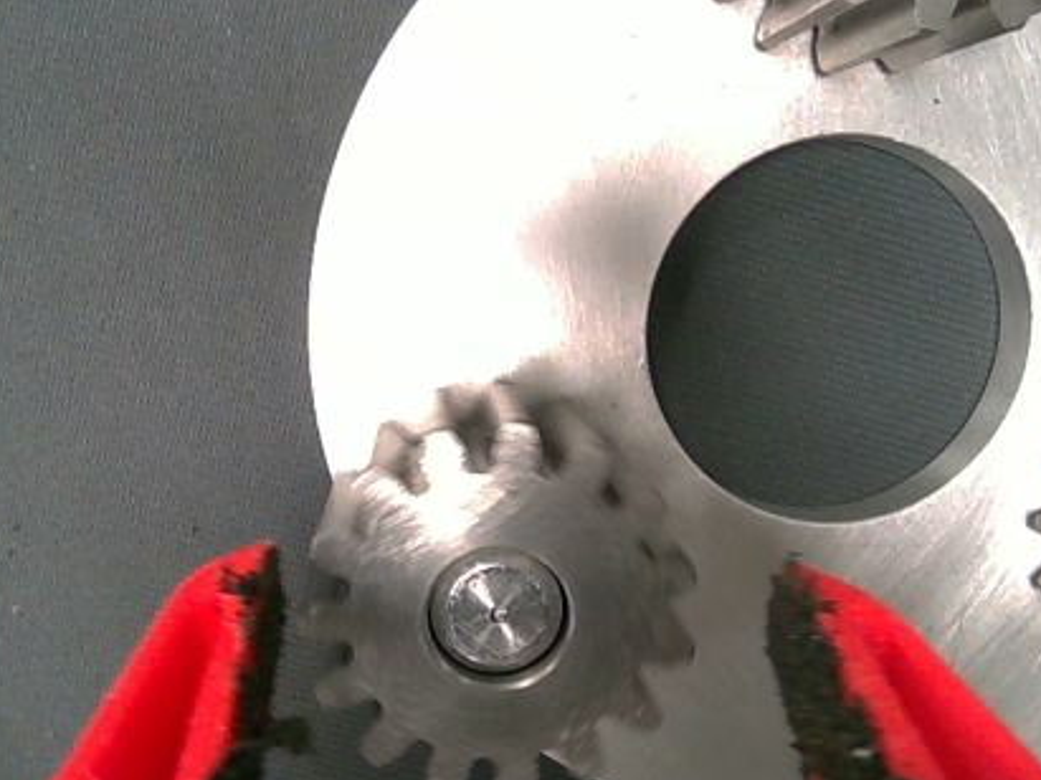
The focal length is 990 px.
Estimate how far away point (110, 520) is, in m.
0.136
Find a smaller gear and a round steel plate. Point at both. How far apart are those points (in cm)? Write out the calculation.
Smaller gear: at (500, 611), depth ≈ 9.4 cm
Round steel plate: at (520, 241), depth ≈ 12.5 cm
Gap in the image plane ≈ 3.9 cm
Depth gap = 12.5 - 9.4 = 3.1 cm
Distance = sqrt(gap in the image plane^2 + depth gap^2) = sqrt(3.9^2 + 3.1^2) = 5.0 cm
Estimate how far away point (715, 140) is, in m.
0.125
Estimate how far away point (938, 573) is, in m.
0.131
